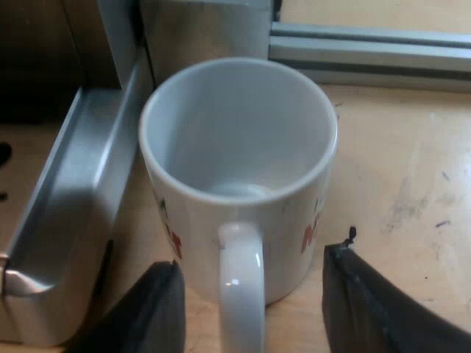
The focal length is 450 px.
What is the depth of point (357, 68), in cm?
33.2
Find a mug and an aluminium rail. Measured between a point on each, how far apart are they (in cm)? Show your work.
Mug: at (239, 168), depth ≈ 26.1 cm
Aluminium rail: at (367, 51), depth ≈ 31.8 cm
Difference across the image ≈ 12.3 cm
Depth difference = 31.8 − 26.1 = 5.7 cm
Distance = √(difference across the image² + depth difference²) = √(12.3² + 5.7²) = 13.6 cm
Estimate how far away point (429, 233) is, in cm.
26.6
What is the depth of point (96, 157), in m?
0.23
